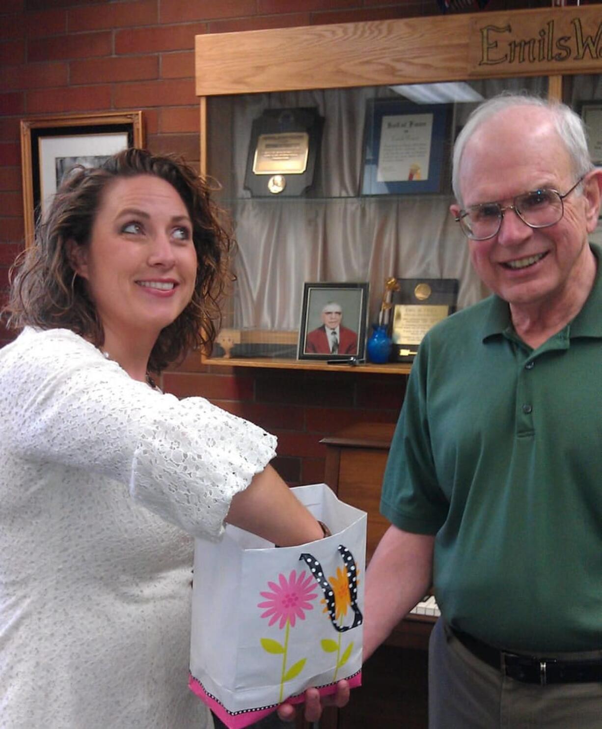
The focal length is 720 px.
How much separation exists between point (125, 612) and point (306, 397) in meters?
1.54

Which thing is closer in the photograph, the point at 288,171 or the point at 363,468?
the point at 363,468

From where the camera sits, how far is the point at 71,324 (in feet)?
3.81

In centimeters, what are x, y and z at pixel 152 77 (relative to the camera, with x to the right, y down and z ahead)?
(-54, -105, 264)

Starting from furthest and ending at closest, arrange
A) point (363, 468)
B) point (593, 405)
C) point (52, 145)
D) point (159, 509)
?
point (52, 145), point (363, 468), point (593, 405), point (159, 509)

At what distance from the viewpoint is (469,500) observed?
120 cm

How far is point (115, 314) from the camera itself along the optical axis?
118 cm

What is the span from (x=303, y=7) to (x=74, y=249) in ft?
5.44

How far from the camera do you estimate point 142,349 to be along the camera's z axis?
123 cm

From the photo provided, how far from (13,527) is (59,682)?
0.74 feet

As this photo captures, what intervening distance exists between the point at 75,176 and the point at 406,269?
1323mm

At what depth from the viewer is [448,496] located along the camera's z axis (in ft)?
4.23

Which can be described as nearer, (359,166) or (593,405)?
(593,405)

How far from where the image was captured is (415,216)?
232 cm

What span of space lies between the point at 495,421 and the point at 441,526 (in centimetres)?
29

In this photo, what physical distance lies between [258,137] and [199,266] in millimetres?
1073

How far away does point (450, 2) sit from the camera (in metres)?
2.14

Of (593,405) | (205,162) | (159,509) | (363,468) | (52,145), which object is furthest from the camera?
(52,145)

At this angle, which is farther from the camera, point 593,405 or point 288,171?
point 288,171

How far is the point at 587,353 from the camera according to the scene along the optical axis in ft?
3.80

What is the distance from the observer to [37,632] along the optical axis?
1.00 metres

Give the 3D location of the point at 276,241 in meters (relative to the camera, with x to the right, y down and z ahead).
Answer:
(-0.08, -0.42, 2.46)

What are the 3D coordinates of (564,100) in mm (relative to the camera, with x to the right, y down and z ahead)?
(708, -708, 1943)
